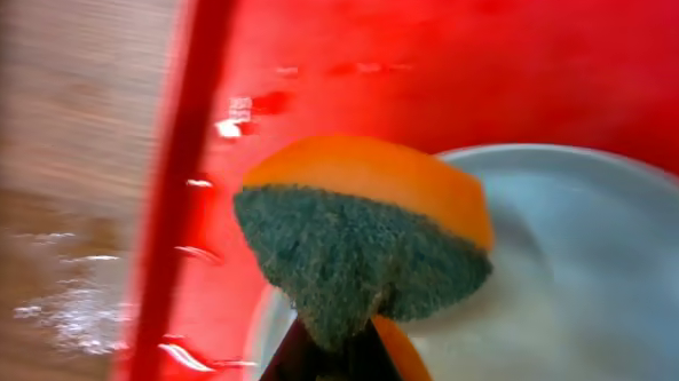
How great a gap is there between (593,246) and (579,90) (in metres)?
0.06

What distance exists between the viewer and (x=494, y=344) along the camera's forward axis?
145mm

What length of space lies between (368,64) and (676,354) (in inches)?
6.25

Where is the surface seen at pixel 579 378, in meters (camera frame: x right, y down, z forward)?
(0.094, 0.073, 0.144)

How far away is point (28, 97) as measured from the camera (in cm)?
15.8

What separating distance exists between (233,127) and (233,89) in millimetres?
15

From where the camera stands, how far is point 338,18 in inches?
5.45

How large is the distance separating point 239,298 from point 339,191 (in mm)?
94

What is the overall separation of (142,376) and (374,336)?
13.2 centimetres

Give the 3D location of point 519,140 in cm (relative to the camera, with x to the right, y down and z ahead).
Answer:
(6.6, -1.8, 13.7)

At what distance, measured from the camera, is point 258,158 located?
0.481ft

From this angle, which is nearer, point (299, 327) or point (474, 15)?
point (299, 327)

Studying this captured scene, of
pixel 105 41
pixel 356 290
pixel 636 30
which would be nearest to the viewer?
pixel 356 290

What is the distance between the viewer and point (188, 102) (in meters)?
0.14

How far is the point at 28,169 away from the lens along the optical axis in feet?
0.53

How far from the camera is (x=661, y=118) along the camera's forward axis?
0.431ft

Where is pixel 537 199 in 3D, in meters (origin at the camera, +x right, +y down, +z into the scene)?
(0.073, 0.003, 0.138)

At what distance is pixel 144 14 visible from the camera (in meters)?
0.15

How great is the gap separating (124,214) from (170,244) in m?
0.03

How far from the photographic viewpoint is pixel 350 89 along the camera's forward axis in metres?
0.14

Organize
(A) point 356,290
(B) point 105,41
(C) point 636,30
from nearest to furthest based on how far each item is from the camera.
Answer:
(A) point 356,290, (C) point 636,30, (B) point 105,41

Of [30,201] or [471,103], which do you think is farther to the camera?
[30,201]

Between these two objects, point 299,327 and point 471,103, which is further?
point 471,103
